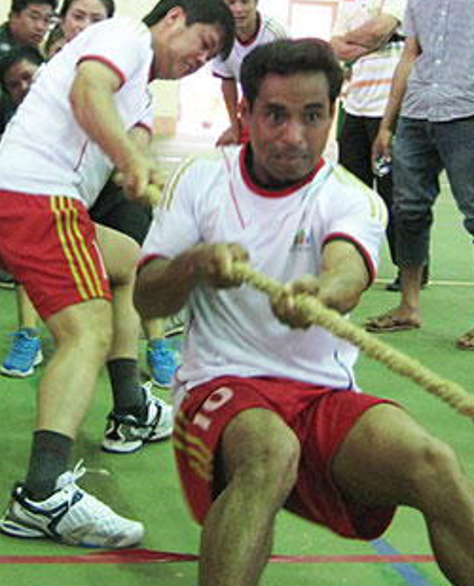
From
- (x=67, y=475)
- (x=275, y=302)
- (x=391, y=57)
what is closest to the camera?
(x=275, y=302)

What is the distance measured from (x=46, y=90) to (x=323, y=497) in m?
1.70

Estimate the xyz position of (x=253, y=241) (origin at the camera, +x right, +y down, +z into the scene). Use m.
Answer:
(0.04, -0.12, 3.43)

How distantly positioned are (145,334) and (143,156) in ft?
6.35

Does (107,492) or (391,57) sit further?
(391,57)

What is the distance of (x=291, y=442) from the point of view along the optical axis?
3137mm

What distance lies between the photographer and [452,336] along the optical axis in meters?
6.93

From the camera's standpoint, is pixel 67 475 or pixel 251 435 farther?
pixel 67 475

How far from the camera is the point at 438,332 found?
275 inches

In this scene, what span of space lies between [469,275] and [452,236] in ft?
5.21

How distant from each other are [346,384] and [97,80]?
1.27 metres

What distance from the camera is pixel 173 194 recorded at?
3.47 metres

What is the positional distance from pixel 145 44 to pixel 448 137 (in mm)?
2646

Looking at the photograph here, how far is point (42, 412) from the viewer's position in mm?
3997

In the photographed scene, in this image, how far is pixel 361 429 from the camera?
10.5 feet

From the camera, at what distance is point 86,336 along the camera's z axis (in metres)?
4.12

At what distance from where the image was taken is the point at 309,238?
342cm

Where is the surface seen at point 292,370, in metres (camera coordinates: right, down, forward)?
(0.13, 0.18, 3.39)

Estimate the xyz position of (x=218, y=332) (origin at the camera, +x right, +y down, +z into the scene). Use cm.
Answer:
(-4, 9, 342)

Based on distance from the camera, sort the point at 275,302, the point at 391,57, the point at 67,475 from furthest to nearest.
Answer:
the point at 391,57, the point at 67,475, the point at 275,302

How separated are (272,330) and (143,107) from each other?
141 cm

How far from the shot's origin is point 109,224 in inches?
233
